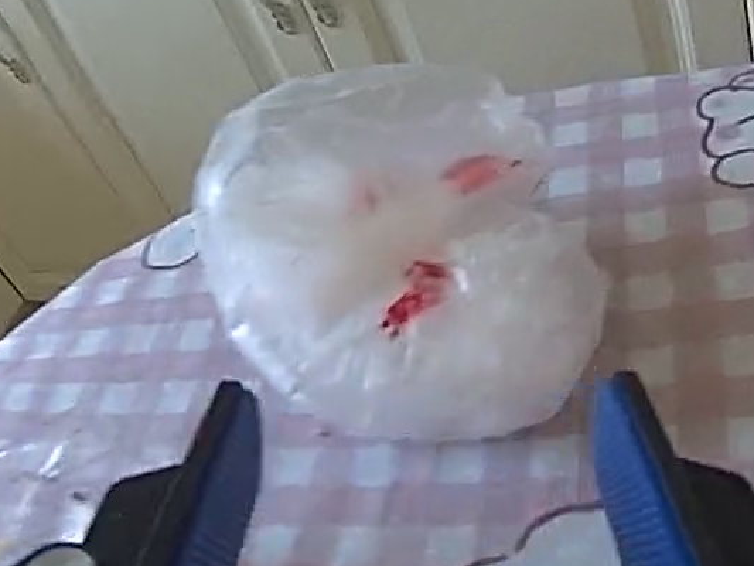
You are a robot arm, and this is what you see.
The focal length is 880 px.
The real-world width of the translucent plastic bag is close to 86 mm.
